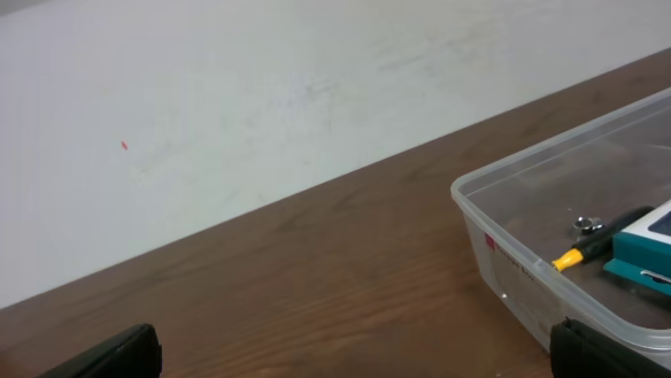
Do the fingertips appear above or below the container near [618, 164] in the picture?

In the picture, the fingertips are below the container near [618, 164].

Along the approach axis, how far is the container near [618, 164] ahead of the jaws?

26.0 centimetres in the pointing direction.

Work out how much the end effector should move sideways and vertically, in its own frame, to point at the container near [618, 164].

Move the gripper 23.3 centimetres to the right and 4.5 centimetres down.

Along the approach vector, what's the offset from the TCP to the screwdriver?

19.4 centimetres in the pointing direction.

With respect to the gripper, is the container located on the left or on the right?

It's right for the container.

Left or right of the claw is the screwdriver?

Right!

